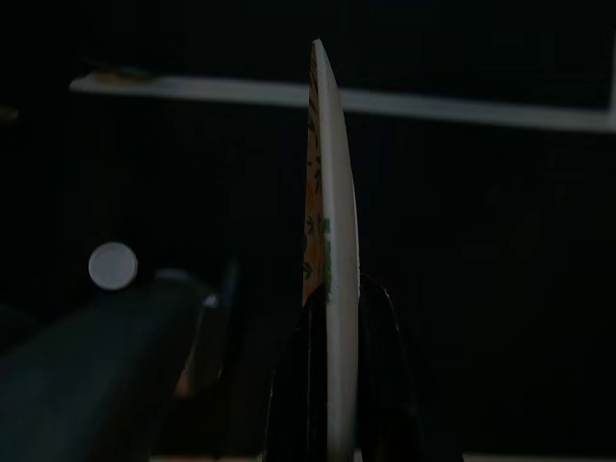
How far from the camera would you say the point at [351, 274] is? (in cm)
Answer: about 7.7 centimeters
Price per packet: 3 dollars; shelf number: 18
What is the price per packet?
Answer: The price per packet is 3 dollars.
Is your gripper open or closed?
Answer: Closed on a thin item
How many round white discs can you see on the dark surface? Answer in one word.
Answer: One
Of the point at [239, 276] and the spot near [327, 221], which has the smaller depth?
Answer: the spot near [327, 221]
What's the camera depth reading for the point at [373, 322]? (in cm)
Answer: about 7.6 centimeters
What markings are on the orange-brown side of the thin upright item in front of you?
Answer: Small dark leaf-like marks
